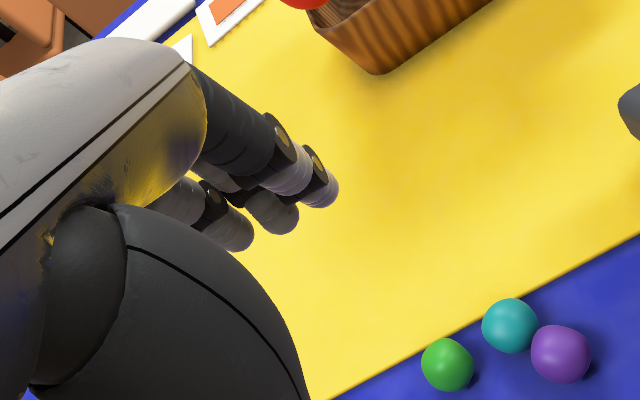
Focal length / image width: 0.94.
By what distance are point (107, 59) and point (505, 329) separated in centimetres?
59.2

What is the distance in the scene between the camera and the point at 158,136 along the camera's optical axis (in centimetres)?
13.5

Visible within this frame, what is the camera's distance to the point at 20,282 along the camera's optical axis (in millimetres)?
86

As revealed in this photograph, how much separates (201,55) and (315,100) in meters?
0.424

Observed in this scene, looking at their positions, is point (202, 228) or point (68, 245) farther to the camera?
point (202, 228)

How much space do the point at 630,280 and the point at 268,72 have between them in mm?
774

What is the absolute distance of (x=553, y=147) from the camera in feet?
2.515

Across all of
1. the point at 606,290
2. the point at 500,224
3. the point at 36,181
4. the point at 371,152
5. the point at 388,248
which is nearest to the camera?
the point at 36,181

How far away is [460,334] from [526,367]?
0.088 metres

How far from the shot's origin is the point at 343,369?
788 mm

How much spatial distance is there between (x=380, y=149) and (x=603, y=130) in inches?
12.54

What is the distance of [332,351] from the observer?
2.657 feet

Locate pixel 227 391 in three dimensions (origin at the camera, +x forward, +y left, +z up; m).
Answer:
(0.108, 0.017, -0.034)

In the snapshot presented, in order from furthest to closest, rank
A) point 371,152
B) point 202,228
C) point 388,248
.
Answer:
point 371,152 → point 388,248 → point 202,228

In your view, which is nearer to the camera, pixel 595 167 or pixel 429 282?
pixel 595 167

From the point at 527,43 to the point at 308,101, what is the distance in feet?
1.272

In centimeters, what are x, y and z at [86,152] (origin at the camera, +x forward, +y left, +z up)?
(10.9, 4.2, 0.9)

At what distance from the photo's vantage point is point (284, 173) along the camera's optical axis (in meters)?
0.235

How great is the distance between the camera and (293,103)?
43.39 inches

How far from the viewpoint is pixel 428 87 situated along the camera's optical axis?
3.065 ft

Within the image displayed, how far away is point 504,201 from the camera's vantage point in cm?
77.0

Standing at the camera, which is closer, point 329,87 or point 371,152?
point 371,152

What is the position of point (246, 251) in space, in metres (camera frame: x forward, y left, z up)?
(0.992, 0.121, -0.085)
